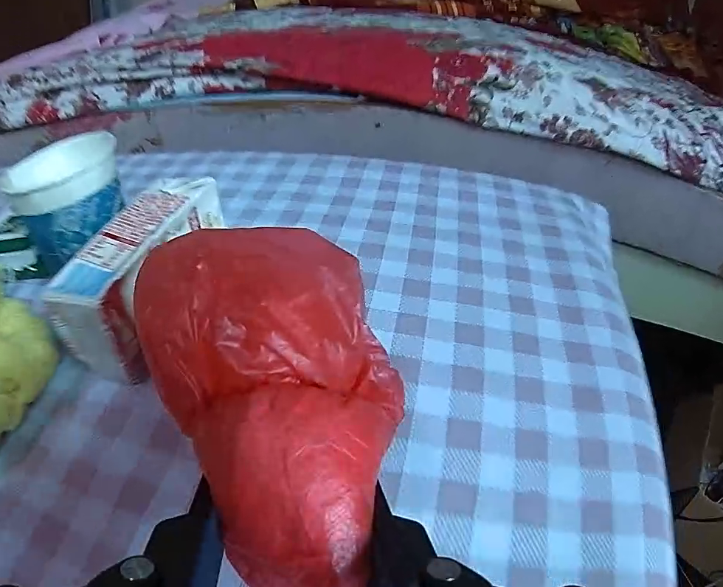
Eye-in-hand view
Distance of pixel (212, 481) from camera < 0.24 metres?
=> Yes.
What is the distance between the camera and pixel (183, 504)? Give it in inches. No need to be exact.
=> About 6 inches.
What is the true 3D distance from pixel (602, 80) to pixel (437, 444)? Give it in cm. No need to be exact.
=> About 45 centimetres.
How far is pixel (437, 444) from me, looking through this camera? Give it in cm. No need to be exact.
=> About 17 centimetres.
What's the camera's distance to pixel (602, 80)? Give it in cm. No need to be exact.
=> About 41 centimetres.
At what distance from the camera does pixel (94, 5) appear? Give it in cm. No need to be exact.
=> About 147 centimetres.
